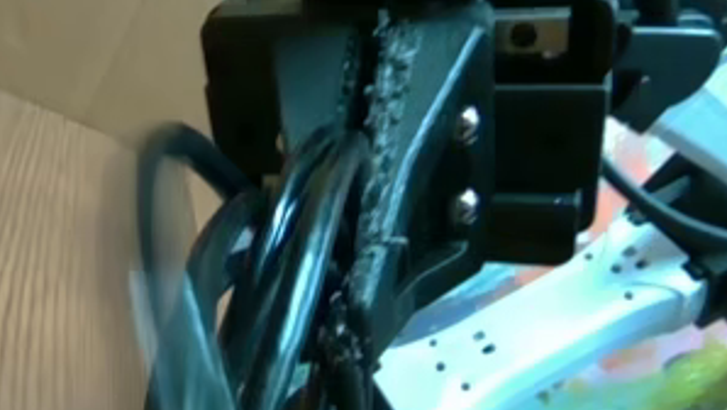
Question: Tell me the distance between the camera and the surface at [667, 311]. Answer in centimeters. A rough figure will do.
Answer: 49 centimetres from the camera.

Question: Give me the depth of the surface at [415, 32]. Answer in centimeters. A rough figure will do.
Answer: 18 centimetres.

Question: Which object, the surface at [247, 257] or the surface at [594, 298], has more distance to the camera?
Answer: The surface at [594, 298] lies farther out.

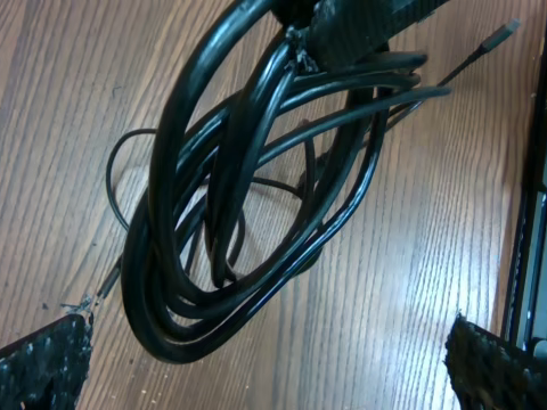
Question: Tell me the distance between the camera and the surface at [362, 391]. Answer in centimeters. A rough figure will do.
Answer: 31 centimetres from the camera.

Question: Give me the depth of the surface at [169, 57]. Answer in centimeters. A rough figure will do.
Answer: 33 centimetres.

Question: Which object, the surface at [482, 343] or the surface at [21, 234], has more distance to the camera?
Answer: The surface at [21, 234] lies farther out.

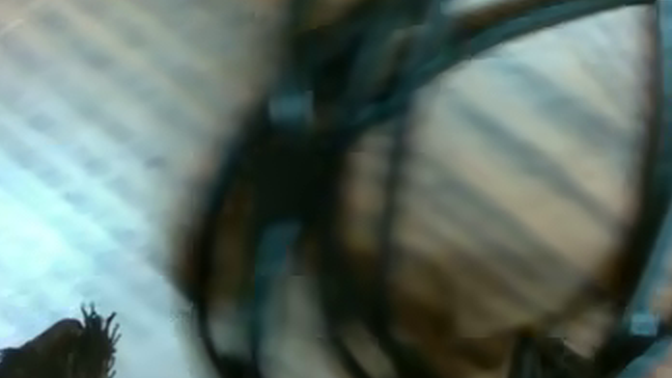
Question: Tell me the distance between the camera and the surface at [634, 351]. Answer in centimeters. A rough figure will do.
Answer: 12 centimetres from the camera.

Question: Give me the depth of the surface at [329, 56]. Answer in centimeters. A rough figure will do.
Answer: 10 centimetres.

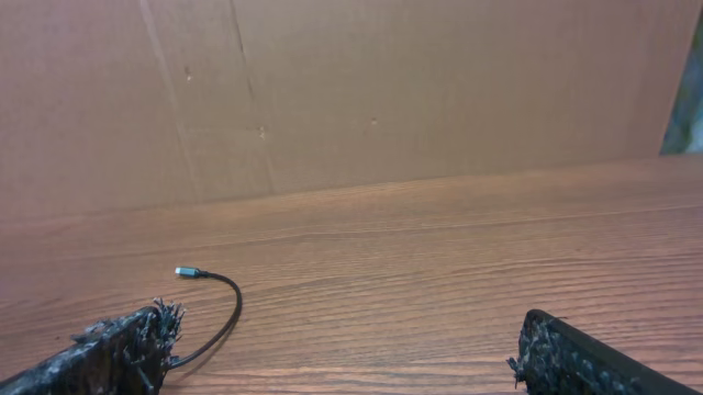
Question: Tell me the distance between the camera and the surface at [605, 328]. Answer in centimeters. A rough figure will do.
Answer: 30 centimetres from the camera.

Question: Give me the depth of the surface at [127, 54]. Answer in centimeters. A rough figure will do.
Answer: 57 centimetres.

